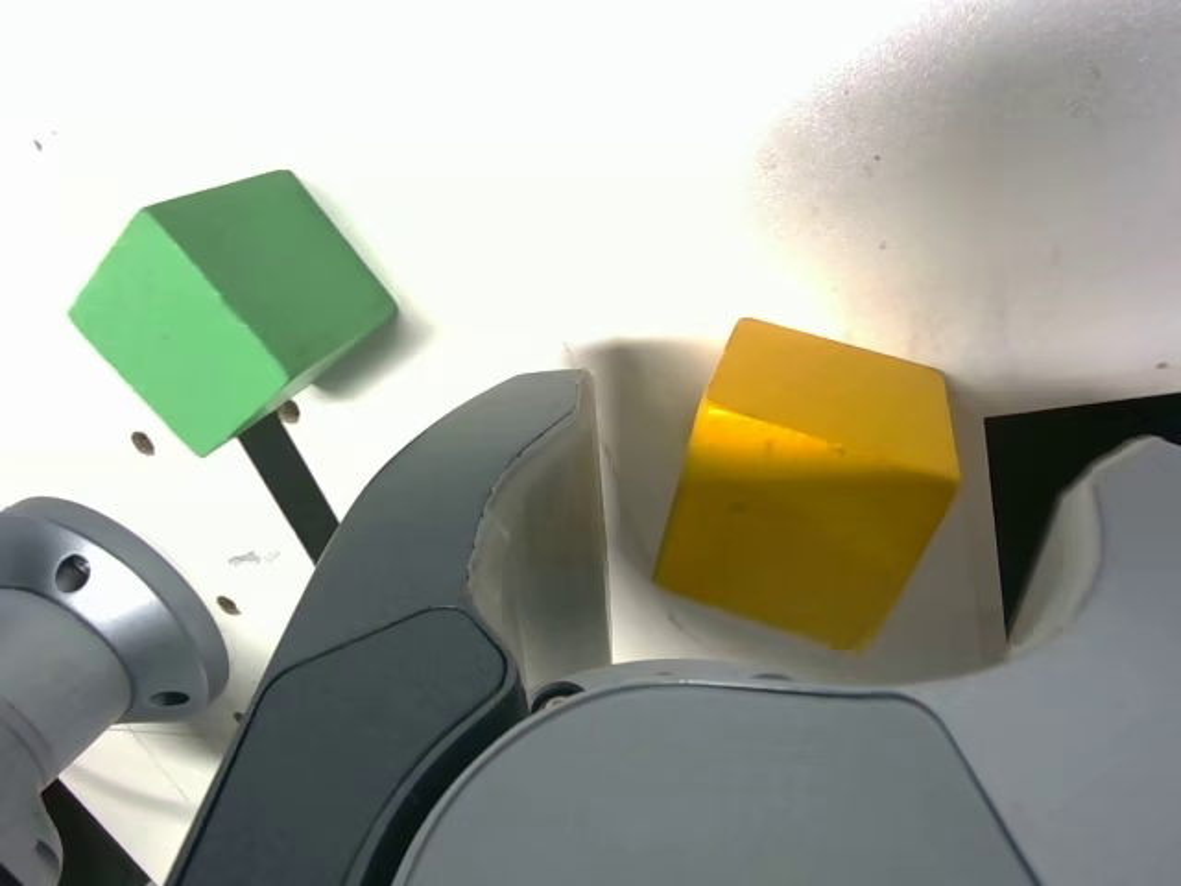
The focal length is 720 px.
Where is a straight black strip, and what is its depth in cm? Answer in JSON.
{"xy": [268, 443], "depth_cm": 20.7}
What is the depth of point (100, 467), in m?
0.24
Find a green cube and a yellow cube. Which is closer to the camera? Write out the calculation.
Green cube: pixel (231, 294), depth ≈ 13.5 cm
Yellow cube: pixel (822, 466), depth ≈ 11.2 cm
Depths: 11.2 < 13.5
Answer: yellow cube
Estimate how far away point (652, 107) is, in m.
0.13
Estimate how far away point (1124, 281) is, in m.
0.12
